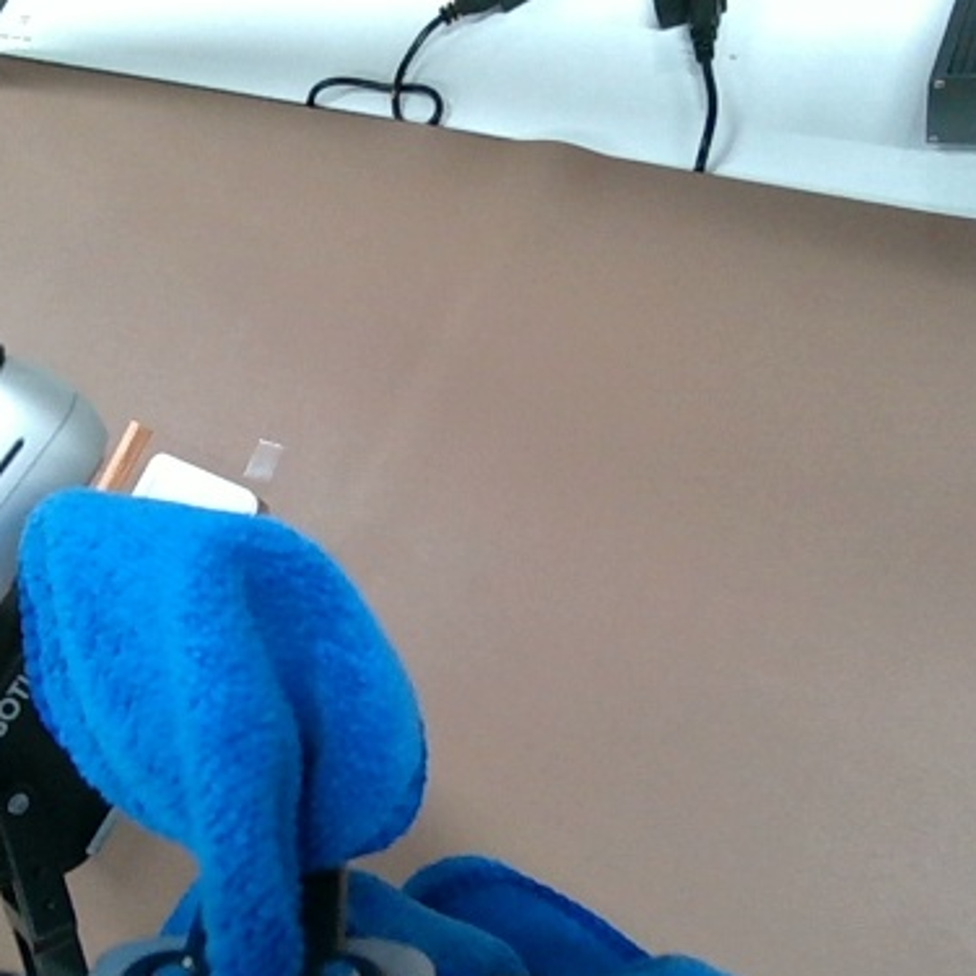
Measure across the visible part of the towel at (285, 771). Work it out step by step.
Real size ~ 3.9 cm
Opposite edges: (151, 830), (422, 712)
Apparent size = sqrt((422 - 151)**2 + (830 - 712)**2) = 296 px
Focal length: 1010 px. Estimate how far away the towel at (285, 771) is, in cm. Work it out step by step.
Distance = focal length * real size / apparent size = 1010 * 3.9 / 296 = 13.3 cm
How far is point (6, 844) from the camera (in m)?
0.240
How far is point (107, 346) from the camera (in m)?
0.829
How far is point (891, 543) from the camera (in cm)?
50.8
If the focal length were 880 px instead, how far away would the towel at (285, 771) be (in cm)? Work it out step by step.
Distance = focal length * real size / apparent size = 880 * 3.9 / 296 = 11.6 cm
